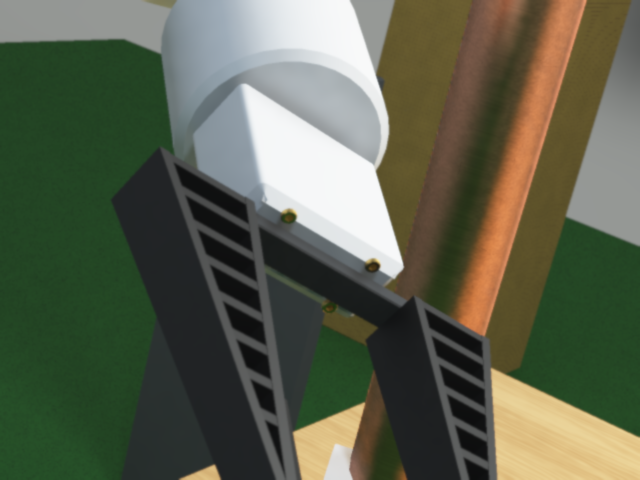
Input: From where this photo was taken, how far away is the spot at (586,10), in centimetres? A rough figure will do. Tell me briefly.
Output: I'd estimate 351 cm.
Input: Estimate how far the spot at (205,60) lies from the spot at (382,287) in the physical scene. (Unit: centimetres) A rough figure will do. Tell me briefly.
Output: Close to 10 cm.
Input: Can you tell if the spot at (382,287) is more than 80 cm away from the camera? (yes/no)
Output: No.
